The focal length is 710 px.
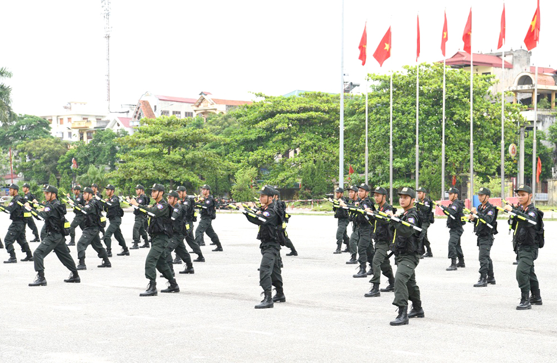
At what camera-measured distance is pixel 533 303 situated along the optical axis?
10.5 meters

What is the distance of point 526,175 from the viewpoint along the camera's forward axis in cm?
5578

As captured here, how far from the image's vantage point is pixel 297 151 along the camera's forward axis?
6688 centimetres

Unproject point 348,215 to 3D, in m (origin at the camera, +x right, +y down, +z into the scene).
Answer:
(1.74, 0.84, 17.58)

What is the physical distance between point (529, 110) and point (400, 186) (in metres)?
16.9

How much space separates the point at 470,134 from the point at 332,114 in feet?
48.8

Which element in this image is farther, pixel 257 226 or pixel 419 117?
pixel 419 117

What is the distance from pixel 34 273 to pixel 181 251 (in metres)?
3.21

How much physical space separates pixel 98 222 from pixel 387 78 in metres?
36.0

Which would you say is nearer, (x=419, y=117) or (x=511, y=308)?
(x=511, y=308)

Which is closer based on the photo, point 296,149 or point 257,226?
point 257,226

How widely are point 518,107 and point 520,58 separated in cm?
2218

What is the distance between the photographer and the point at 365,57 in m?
42.2

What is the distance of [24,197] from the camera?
1867 centimetres

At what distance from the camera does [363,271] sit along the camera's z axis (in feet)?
45.4

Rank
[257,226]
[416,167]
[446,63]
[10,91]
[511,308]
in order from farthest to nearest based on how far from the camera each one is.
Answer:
[446,63], [10,91], [416,167], [257,226], [511,308]

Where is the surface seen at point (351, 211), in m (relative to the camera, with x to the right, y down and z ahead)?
(1.39, 0.57, 13.55)

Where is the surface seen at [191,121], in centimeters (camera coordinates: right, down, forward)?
(-922, -640, 7575)

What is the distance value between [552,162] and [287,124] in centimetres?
2131

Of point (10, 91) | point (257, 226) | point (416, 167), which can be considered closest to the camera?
point (257, 226)

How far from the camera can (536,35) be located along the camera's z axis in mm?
36625

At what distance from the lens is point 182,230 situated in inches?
506

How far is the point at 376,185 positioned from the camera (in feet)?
164
